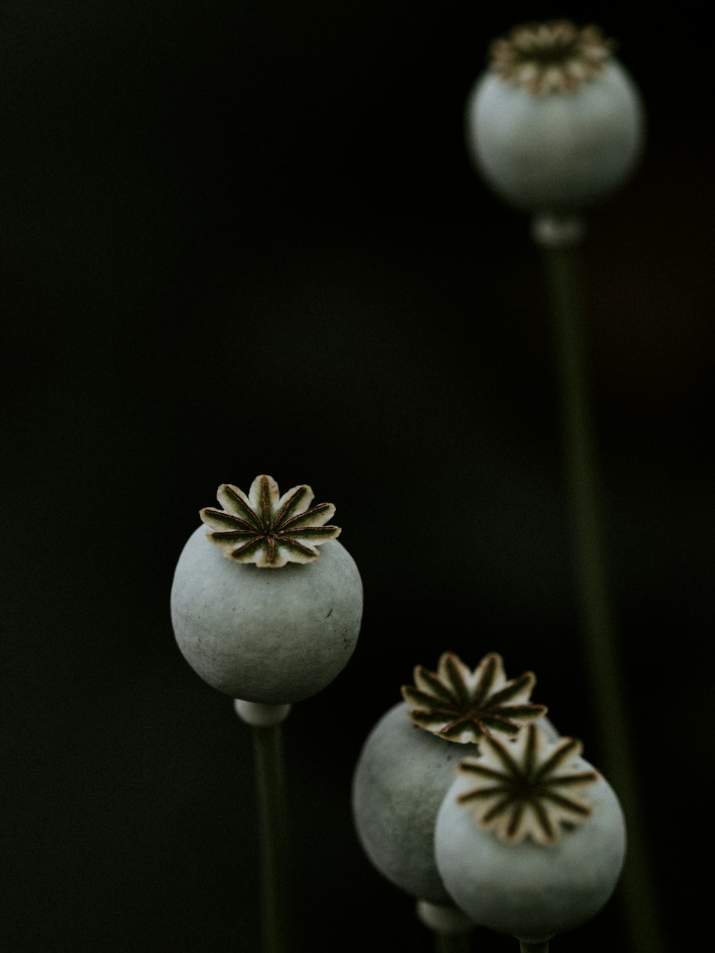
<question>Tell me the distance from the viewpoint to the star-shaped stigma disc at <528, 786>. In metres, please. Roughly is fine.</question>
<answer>Roughly 0.43 m</answer>
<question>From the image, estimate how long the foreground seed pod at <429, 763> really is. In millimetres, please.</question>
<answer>Roughly 50 mm</answer>
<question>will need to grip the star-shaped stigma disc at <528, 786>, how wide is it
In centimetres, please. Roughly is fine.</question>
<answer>Roughly 3 cm</answer>
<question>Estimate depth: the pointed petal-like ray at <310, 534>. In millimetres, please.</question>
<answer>Roughly 455 mm</answer>
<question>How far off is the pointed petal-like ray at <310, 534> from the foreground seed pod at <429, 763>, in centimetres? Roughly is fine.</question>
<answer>Roughly 6 cm</answer>
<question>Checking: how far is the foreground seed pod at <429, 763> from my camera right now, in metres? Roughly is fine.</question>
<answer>Roughly 0.47 m</answer>
